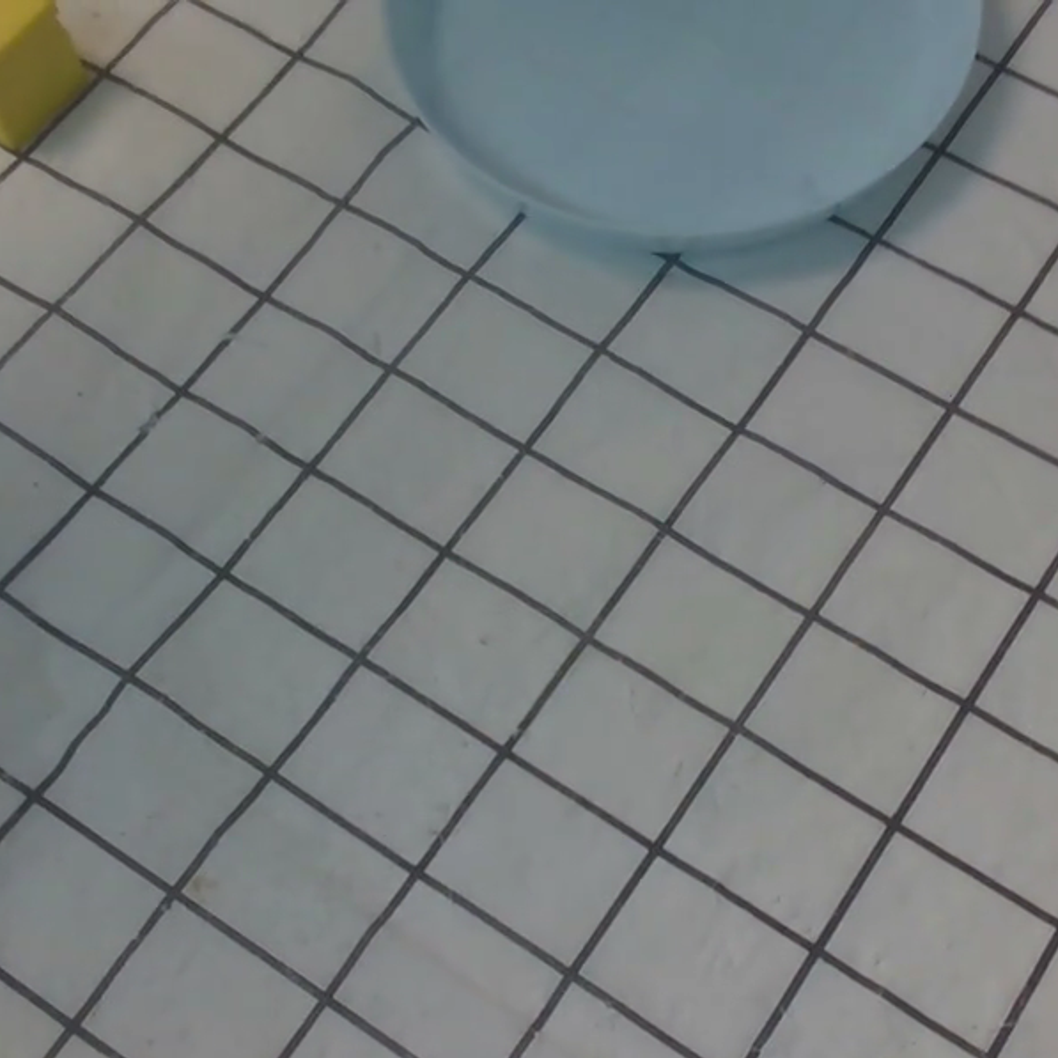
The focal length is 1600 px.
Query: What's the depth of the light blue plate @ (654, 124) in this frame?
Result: 51.0 centimetres.
